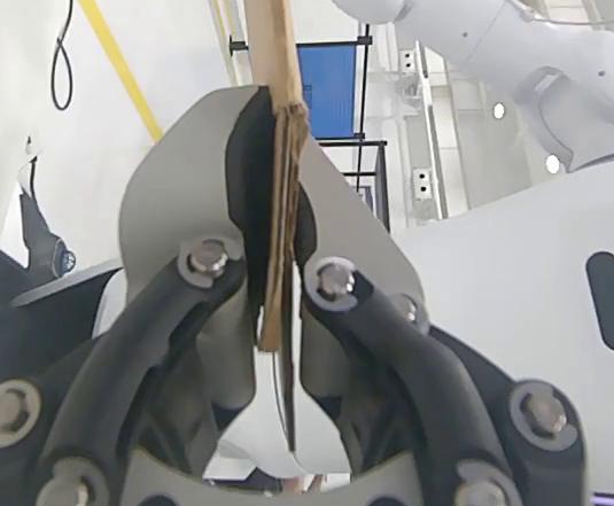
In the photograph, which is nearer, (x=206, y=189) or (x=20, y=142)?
(x=206, y=189)

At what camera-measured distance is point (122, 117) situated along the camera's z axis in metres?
2.181

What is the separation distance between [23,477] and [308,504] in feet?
0.116

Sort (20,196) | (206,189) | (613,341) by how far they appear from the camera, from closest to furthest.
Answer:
(206,189) → (613,341) → (20,196)

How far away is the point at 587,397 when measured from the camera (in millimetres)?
400

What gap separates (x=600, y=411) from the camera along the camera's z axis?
0.396 metres

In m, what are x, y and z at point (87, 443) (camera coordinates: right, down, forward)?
(-0.026, 0.023, 0.069)

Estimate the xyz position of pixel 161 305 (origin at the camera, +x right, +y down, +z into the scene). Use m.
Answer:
(-0.022, 0.008, 0.083)

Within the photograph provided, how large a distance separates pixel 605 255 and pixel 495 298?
85 mm

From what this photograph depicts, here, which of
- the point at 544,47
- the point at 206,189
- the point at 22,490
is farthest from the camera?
the point at 544,47

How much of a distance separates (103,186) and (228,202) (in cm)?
209.0

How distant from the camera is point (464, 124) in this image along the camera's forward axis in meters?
5.446

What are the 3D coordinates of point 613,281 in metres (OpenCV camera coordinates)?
(0.217, 0.020, 0.405)

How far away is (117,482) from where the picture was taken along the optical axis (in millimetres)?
67

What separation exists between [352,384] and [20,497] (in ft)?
0.155

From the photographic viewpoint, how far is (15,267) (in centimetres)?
83.5

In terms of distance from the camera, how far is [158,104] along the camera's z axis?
8.649 ft

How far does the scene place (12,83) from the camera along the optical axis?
0.398 m

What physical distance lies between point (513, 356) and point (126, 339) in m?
0.392

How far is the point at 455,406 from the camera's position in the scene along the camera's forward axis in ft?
0.246

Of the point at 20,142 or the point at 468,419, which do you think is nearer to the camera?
the point at 468,419

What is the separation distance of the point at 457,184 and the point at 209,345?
18.148 ft

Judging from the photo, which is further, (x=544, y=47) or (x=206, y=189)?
(x=544, y=47)
